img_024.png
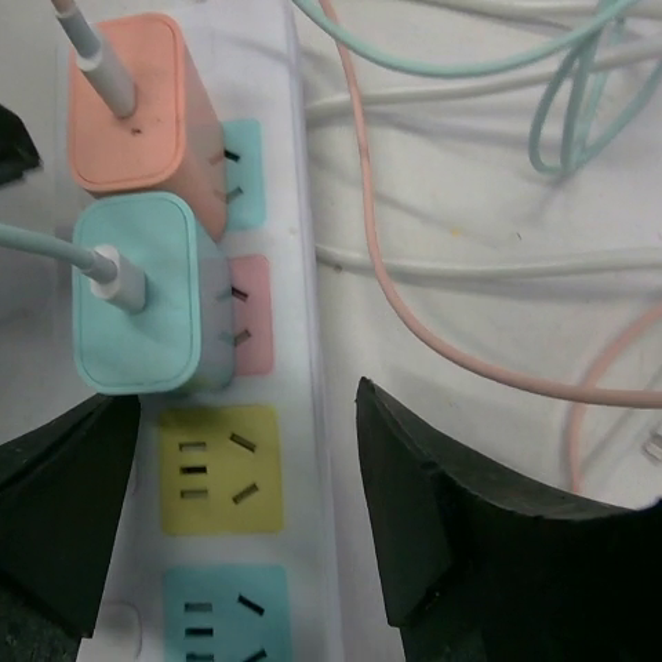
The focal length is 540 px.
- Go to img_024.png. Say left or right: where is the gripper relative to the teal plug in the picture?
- Right
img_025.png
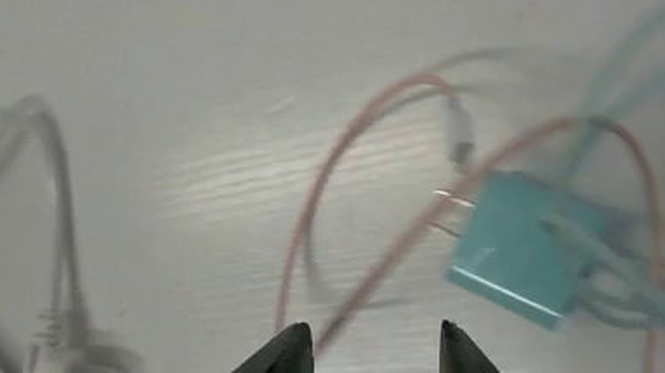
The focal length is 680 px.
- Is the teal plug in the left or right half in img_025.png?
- Right
